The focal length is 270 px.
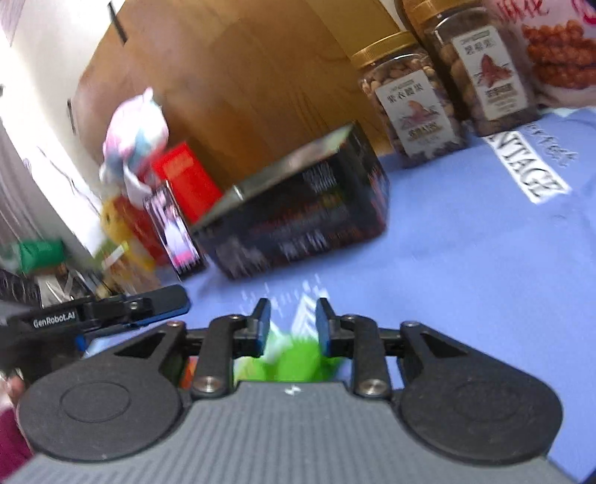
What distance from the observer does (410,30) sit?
0.886 ft

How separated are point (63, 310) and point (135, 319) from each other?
0.161 ft

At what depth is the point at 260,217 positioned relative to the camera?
26.2cm

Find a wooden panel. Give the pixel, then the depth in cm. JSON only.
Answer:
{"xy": [242, 75], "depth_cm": 39.4}

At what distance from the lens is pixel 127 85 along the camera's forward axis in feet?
1.490

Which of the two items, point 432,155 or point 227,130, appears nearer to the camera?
point 432,155

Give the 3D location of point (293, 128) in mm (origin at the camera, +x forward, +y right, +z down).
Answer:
(437, 4, -184)

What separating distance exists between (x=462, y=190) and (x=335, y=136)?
16.7 cm

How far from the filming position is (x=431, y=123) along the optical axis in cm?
26.5

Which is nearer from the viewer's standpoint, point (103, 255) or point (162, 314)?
point (162, 314)

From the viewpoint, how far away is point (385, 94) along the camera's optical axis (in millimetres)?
269

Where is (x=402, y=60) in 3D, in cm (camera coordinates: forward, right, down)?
(24.3, 12.3, -19.8)

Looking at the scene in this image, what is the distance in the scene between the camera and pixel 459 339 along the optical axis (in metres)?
0.118

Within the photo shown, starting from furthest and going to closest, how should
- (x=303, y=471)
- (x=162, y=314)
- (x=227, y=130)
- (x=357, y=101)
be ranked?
1. (x=227, y=130)
2. (x=357, y=101)
3. (x=162, y=314)
4. (x=303, y=471)

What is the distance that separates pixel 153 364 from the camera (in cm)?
6.2

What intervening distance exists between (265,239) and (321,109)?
25.0 centimetres

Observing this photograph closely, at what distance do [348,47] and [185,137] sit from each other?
356 millimetres

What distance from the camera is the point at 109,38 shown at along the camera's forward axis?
1.254 feet
